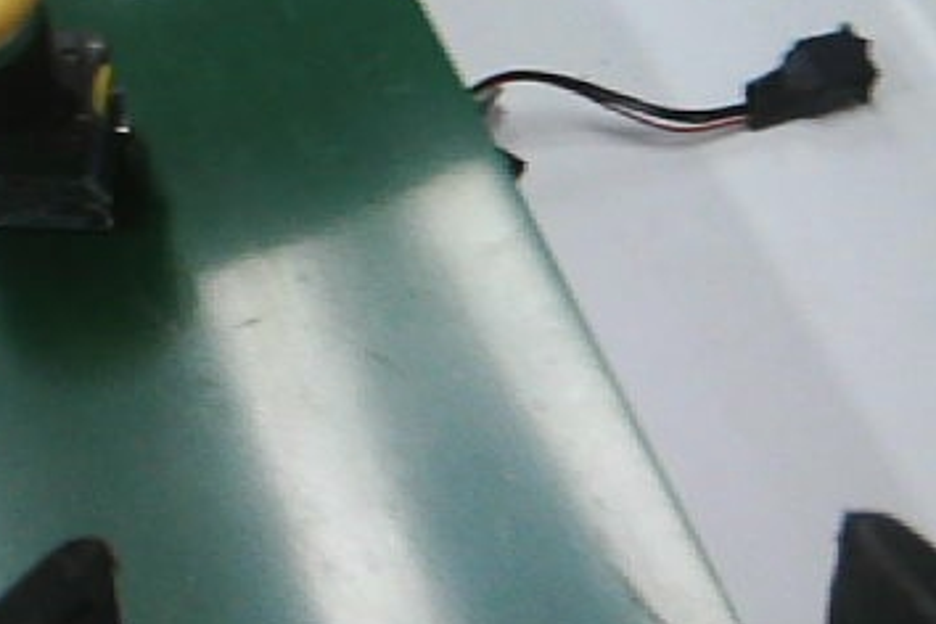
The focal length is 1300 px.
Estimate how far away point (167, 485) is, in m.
0.26
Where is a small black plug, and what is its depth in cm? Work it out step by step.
Location: (828, 75)
Edges: (747, 94), (869, 60)
Apparent size = sqrt((869 - 747)^2 + (94 - 60)^2) = 127 px
Physical size: about 3.8 cm
Depth = focal length * physical size / apparent size = 1300 * 3.8 / 127 = 38.9 cm
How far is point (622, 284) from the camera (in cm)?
36.2
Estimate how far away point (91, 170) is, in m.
0.26
